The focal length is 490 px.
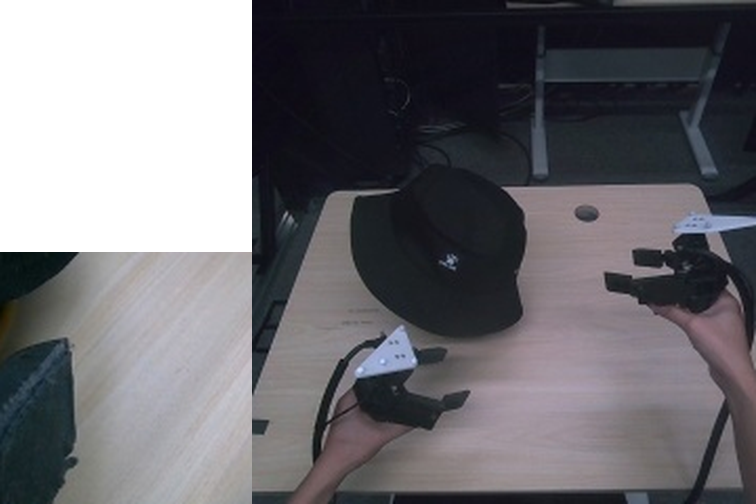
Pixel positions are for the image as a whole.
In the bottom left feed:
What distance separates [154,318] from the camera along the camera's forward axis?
23.0cm

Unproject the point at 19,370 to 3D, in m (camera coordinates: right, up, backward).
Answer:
(-0.018, 0.002, -0.090)

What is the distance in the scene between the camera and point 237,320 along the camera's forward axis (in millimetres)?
227

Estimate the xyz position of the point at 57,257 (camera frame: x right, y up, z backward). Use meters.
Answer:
(-0.021, 0.038, -0.156)

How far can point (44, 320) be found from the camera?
233mm

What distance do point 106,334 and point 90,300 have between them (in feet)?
0.078

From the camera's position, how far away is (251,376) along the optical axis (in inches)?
8.14

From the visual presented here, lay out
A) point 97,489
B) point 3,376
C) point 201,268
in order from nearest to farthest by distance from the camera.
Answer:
point 3,376 < point 97,489 < point 201,268

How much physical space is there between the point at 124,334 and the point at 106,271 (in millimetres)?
45

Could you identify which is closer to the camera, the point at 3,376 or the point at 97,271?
the point at 3,376

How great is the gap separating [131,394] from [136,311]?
0.047 meters

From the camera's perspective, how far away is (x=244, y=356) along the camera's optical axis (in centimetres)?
21.4

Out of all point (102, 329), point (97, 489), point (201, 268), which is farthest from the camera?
point (201, 268)

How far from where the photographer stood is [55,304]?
238mm

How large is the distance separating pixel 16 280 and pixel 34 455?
62 millimetres

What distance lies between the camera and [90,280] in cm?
24.8

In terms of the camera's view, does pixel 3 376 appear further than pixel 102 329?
No

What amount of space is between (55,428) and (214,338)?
140 mm

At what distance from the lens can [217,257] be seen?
0.835 feet

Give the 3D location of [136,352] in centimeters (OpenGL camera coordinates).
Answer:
(0.5, 1.2, -21.9)

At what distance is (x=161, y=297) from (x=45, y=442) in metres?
0.160

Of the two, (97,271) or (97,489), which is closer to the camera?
(97,489)

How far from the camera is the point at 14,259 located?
5.28 inches
